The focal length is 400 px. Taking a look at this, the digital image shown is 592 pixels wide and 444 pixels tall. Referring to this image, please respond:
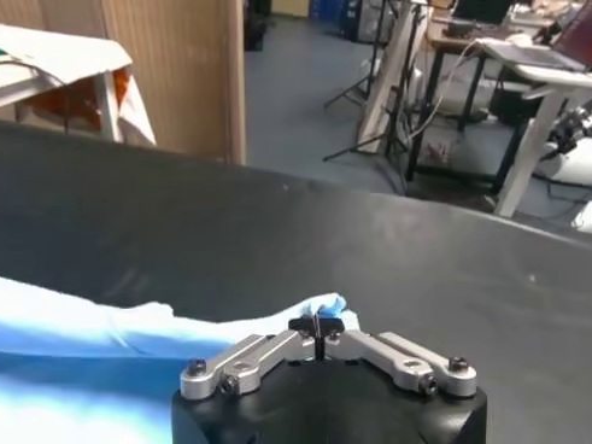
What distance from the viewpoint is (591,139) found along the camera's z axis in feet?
7.719

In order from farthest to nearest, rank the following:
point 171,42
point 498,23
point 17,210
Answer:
point 498,23
point 171,42
point 17,210

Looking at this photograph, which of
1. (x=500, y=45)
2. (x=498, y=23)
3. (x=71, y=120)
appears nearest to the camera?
(x=71, y=120)

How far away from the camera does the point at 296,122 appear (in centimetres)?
301.3

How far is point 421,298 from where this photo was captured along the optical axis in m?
0.354

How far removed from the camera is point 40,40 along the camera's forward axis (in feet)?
3.205

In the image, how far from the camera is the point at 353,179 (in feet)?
7.618

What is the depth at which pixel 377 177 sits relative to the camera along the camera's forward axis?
7.727 ft

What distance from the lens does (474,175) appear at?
2.310m

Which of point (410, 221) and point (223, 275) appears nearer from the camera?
point (223, 275)

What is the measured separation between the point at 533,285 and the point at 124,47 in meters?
1.800

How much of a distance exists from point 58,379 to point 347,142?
263.2cm

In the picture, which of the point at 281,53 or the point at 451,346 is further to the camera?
the point at 281,53

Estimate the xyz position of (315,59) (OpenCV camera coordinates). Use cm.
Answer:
(22.4, -187.8, 463.2)

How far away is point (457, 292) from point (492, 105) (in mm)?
3587

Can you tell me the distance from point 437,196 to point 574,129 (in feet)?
2.367

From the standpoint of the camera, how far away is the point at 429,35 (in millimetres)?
1931

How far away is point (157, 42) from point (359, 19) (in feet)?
14.927

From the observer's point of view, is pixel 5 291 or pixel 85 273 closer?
pixel 5 291

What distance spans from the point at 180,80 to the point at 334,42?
420.0cm

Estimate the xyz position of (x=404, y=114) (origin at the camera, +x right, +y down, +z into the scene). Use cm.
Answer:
(61.6, -61.0, 226.0)

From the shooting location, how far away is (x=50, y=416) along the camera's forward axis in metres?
0.241

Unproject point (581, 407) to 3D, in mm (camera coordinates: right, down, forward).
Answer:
(203, 131, 277)
